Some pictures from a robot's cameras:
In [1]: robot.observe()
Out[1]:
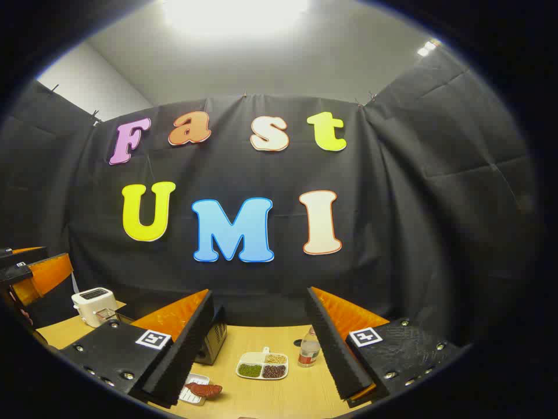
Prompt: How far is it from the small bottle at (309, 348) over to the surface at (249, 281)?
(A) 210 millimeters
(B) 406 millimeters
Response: (B) 406 millimeters

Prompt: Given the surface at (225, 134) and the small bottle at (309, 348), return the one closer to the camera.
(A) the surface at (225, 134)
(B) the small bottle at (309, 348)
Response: (B) the small bottle at (309, 348)

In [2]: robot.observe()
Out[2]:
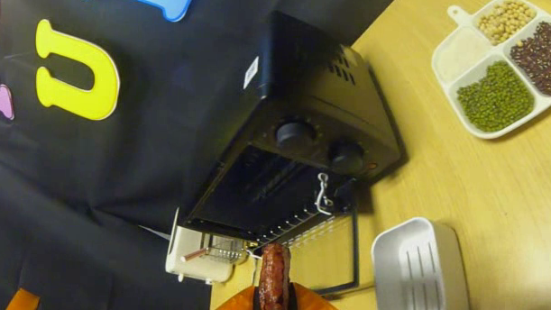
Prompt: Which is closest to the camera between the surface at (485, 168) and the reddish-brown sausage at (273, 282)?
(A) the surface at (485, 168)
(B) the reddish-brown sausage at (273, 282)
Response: (B) the reddish-brown sausage at (273, 282)

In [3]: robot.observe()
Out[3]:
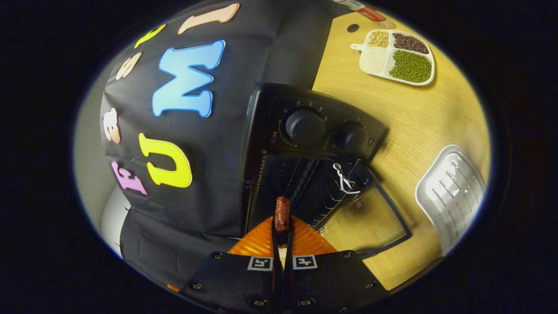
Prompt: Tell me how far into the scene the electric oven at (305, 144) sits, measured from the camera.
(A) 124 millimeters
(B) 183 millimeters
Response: (A) 124 millimeters

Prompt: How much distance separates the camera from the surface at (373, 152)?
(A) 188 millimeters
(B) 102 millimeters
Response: (A) 188 millimeters

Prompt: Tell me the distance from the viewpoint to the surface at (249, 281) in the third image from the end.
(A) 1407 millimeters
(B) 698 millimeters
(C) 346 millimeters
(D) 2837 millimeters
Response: (B) 698 millimeters

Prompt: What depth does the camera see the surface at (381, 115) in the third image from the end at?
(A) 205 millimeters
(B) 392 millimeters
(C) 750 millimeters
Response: (C) 750 millimeters

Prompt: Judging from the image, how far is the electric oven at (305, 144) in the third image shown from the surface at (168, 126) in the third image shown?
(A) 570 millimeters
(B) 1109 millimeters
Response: (A) 570 millimeters

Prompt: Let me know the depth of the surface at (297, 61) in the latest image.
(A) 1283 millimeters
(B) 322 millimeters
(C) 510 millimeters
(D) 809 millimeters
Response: (B) 322 millimeters

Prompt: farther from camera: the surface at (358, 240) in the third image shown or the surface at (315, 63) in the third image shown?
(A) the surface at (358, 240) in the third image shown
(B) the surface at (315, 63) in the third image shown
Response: (B) the surface at (315, 63) in the third image shown

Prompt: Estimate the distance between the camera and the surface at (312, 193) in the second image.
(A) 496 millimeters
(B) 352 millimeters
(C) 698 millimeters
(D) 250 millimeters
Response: (B) 352 millimeters

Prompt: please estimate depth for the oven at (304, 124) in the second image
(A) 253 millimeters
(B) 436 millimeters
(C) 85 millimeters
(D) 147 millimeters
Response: (A) 253 millimeters

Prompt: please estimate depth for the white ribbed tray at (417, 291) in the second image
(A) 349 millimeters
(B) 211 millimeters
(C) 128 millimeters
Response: (B) 211 millimeters

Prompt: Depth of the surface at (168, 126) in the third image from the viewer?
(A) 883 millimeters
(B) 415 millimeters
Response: (B) 415 millimeters

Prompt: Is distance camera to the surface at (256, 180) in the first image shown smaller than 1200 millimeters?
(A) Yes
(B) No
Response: (A) Yes

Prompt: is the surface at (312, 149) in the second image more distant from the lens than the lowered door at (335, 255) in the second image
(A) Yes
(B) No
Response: (B) No

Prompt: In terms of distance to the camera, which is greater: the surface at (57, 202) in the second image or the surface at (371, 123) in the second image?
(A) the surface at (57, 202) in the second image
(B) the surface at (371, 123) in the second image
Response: (A) the surface at (57, 202) in the second image

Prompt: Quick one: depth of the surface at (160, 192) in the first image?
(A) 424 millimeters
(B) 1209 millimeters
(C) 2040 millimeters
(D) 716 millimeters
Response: (D) 716 millimeters

